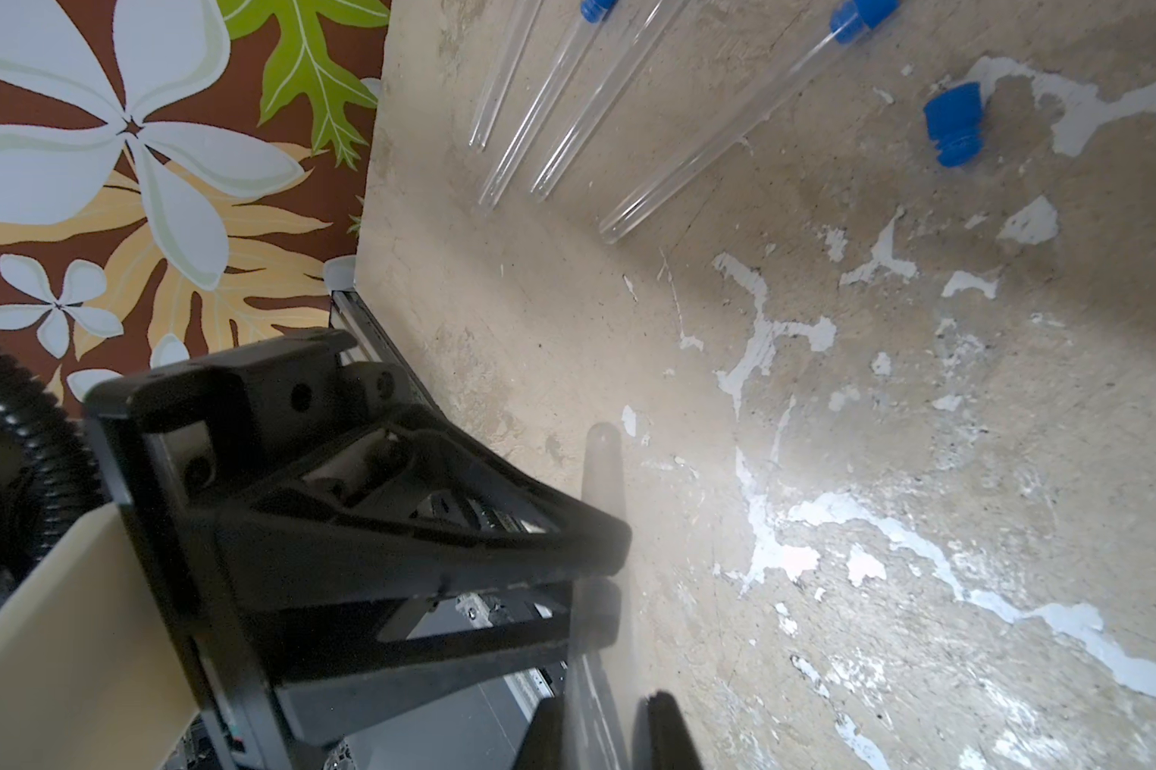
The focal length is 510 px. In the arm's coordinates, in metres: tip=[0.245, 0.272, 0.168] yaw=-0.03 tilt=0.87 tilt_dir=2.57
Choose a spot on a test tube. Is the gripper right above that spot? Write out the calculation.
Test tube: at (695, 159)
Where the gripper would land: (883, 557)
Gap right in the image ≈ -0.091 m
Gap up in the image ≈ 0.171 m
Image right, in the arm's axes = (cos(yaw), sin(yaw)) = (cos(-0.03), sin(-0.03)) = (1.000, -0.030)
Image up, in the arm's axes = (-sin(yaw), cos(yaw)) = (0.030, 1.000)
Move = gap right × image right + gap up × image up = -0.091 × (1.000, -0.030) + 0.171 × (0.030, 1.000) = (-0.086, 0.174) m
Target = tip + move = (0.245, 0.272) + (-0.086, 0.174) = (0.159, 0.446) m
Distance to move = √((-0.086)² + 0.174²) = 0.194 m
Lined up (within 0.02 m)? 0.194 ≥ 0.02, so no
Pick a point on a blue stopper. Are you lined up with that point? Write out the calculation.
Blue stopper: at (953, 114)
Where the gripper would land: (883, 557)
Gap right in the image ≈ 0.021 m
Gap up in the image ≈ 0.147 m
Image right, in the arm's axes = (cos(yaw), sin(yaw)) = (cos(-0.03), sin(-0.03)) = (1.000, -0.030)
Image up, in the arm's axes = (-sin(yaw), cos(yaw)) = (0.030, 1.000)
Move = gap right × image right + gap up × image up = 0.021 × (1.000, -0.030) + 0.147 × (0.030, 1.000) = (0.025, 0.146) m
Target = tip + move = (0.245, 0.272) + (0.025, 0.146) = (0.270, 0.418) m
Distance to move = √(0.025² + 0.146²) = 0.148 m
Lined up (within 0.02 m)? 0.148 ≥ 0.02, so no
